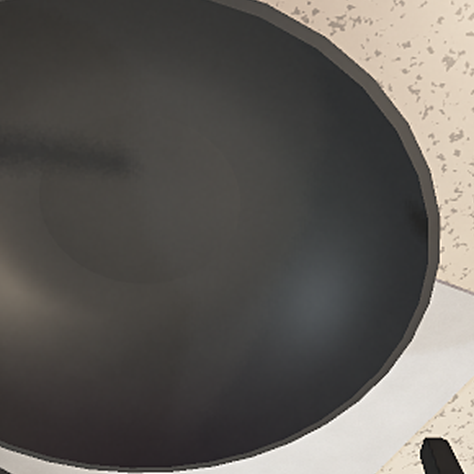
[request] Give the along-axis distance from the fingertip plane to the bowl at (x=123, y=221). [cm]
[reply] 9.3 centimeters.
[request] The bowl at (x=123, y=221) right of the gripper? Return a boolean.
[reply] false
